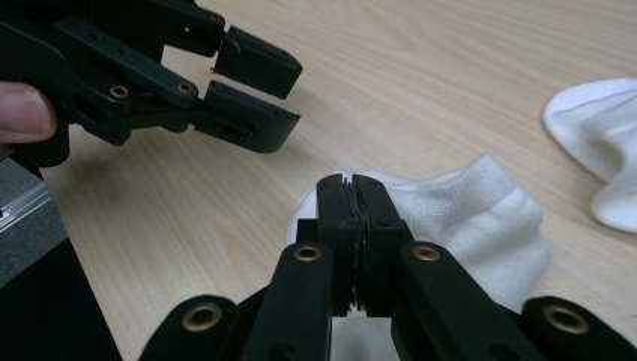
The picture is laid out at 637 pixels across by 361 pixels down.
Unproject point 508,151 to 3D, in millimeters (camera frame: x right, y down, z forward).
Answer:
(99, -15, 168)

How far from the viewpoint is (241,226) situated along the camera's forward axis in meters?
0.17

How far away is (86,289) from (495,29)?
0.34 metres

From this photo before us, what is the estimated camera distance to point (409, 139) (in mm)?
182

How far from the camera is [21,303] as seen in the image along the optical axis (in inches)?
9.49

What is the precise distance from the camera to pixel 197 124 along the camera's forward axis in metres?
0.13

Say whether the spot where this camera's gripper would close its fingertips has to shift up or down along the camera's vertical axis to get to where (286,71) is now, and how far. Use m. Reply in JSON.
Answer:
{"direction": "up", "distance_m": 0.062}

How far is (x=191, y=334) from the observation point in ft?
0.16

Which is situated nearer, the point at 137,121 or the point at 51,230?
the point at 137,121

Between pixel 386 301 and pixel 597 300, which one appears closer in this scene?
pixel 386 301

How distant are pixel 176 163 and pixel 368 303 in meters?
0.16

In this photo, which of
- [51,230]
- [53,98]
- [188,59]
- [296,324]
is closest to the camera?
[296,324]

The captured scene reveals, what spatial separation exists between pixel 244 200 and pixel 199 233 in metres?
0.03

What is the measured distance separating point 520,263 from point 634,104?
95mm

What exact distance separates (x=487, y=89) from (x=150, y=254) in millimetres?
210

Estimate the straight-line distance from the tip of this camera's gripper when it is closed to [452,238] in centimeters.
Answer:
4.3

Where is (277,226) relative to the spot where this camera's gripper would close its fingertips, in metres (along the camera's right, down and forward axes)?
(-0.030, 0.017, 0.054)

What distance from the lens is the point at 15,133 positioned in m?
0.11

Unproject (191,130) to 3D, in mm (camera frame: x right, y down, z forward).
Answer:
(-83, -33, 214)

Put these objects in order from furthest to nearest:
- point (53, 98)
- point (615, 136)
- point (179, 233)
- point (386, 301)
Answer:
1. point (179, 233)
2. point (615, 136)
3. point (53, 98)
4. point (386, 301)

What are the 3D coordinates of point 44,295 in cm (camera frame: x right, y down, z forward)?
(-20.3, 8.6, 24.0)

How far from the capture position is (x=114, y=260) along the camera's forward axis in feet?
0.56

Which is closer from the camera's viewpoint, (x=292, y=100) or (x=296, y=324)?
(x=296, y=324)

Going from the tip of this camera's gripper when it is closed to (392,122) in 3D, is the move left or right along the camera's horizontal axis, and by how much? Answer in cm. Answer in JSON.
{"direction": "right", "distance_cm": 3.5}

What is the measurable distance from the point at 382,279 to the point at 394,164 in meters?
0.11

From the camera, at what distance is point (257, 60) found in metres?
0.16

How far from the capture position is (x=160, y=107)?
4.69 inches
